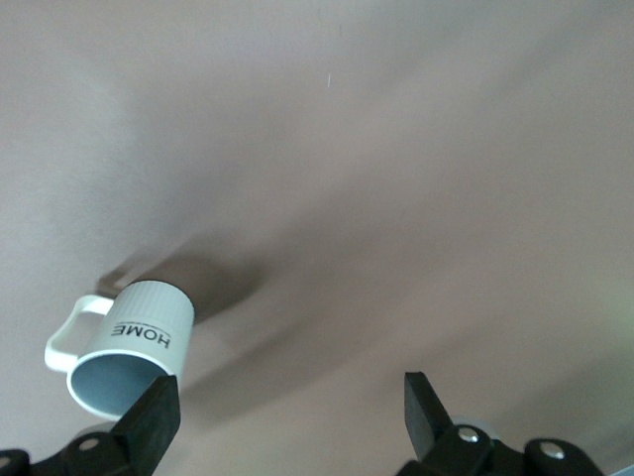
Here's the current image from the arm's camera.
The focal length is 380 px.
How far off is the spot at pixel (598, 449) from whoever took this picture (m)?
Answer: 0.586 m
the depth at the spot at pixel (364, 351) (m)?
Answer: 0.441 m
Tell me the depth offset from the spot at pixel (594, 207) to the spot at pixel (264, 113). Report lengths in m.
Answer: -0.071 m
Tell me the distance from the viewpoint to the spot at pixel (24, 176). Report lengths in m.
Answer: 0.309 m
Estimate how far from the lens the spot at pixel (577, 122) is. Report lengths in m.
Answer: 0.330 m
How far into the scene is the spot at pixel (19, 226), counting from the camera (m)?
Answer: 0.327 m
